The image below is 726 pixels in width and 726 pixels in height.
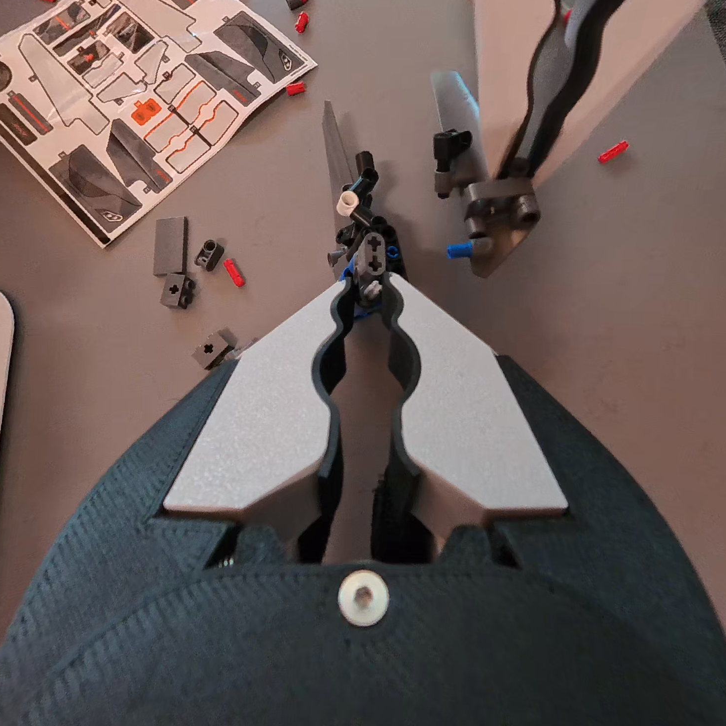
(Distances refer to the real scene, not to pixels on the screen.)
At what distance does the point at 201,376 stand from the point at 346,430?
0.076 metres

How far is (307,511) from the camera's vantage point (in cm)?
7.5

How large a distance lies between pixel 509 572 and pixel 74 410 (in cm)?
21.7

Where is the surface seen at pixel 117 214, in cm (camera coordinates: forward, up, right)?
(21.2, 8.2, -13.5)

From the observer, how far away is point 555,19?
10.2 cm

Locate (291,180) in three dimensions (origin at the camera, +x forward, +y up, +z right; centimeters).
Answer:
(20.8, 10.0, -3.9)

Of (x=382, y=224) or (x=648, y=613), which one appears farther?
(x=382, y=224)

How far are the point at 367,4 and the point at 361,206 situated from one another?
16.1cm

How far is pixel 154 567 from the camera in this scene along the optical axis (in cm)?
6.0

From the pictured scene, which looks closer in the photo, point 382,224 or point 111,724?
point 111,724

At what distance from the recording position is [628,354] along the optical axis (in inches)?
7.09

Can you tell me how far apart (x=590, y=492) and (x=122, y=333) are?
8.41 inches

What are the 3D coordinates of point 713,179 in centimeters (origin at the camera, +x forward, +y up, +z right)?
(18.6, 9.1, 17.3)

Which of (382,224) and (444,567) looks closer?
(444,567)

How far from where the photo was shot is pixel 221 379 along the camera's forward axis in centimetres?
9.0

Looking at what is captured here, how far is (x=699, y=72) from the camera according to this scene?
194mm

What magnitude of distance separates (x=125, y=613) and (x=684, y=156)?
0.271 m

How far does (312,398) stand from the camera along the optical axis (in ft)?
0.277

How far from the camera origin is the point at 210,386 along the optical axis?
0.288 ft

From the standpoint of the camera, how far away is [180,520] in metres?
0.065

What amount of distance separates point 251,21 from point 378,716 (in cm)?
30.6
